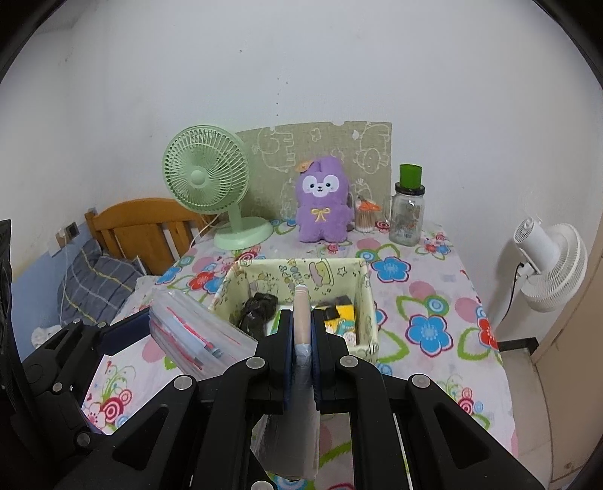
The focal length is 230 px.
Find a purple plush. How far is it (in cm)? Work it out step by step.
Position in the image: (323, 215)
Endpoints: (297, 199), (346, 199)
Span in the image = 346 - 297 = 49 px
Real span ~ 12.4 cm
Distance = focal length * real span / span in the image = 230 * 12.4 / 49 = 58.2 cm
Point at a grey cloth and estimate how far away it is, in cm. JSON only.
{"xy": [107, 279], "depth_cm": 77.1}
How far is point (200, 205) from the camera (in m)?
0.494
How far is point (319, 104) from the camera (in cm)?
50.9
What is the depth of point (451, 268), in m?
0.422
